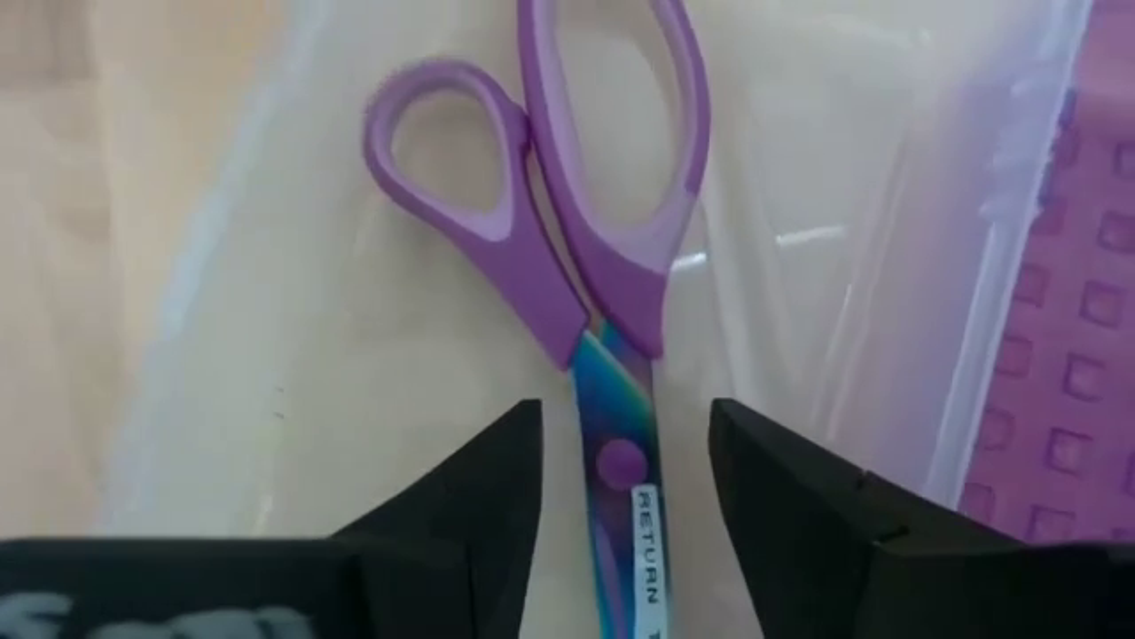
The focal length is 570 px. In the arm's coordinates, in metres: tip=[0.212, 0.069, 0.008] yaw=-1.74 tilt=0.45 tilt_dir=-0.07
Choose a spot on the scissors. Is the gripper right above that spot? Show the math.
Scissors: at (605, 343)
Where the gripper would land: (625, 417)
Error right in the image ≈ -0.004 m
Error up in the image ≈ 0.016 m
Image right, in the arm's axes = (cos(yaw), sin(yaw)) = (cos(-1.74), sin(-1.74)) = (-0.168, -0.986)
Image up, in the arm's axes = (-sin(yaw), cos(yaw)) = (0.986, -0.168)
Move = error right × image right + error up × image up = -0.004 × (-0.168, -0.986) + 0.016 × (0.986, -0.168) = (0.016, 0.001) m
Target = tip + move = (0.212, 0.069) + (0.016, 0.001) = (0.228, 0.070) m
Distance to move = √(0.016² + 0.001²) = 0.016 m
Lined up (within 0.02 m)? 0.016 < 0.02, so yes
